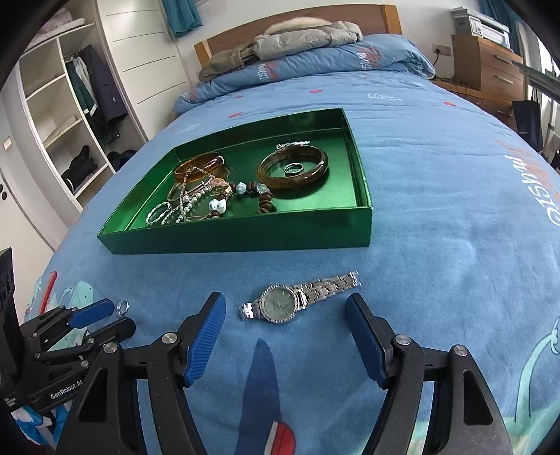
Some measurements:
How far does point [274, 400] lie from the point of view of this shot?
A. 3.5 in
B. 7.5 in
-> A.
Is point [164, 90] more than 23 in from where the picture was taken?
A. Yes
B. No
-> A.
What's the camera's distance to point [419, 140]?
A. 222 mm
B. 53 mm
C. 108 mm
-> A.
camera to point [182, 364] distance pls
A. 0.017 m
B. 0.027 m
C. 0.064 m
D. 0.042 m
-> C.
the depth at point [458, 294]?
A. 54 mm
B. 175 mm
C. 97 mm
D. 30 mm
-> C.
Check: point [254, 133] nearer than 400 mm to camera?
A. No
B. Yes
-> B.
